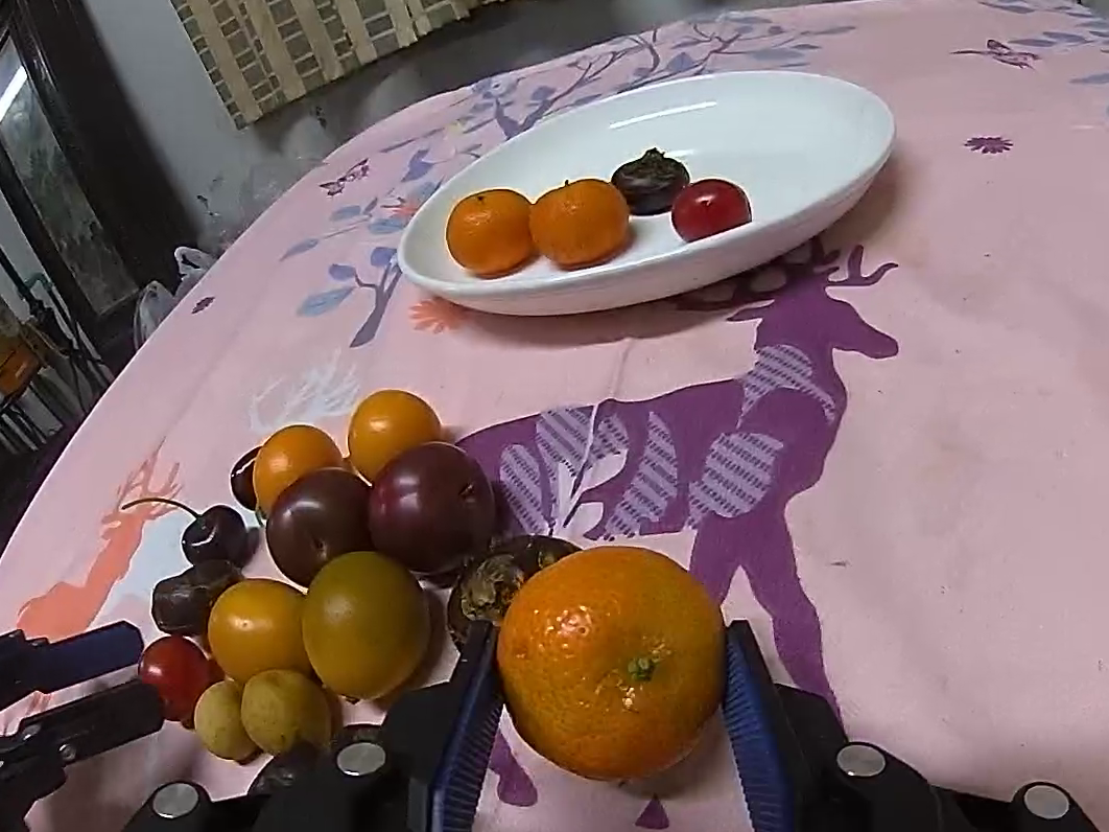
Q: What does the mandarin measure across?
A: 0.040 metres
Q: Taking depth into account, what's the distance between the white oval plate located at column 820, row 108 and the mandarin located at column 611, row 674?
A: 0.327 metres
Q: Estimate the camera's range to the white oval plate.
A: 0.299 metres
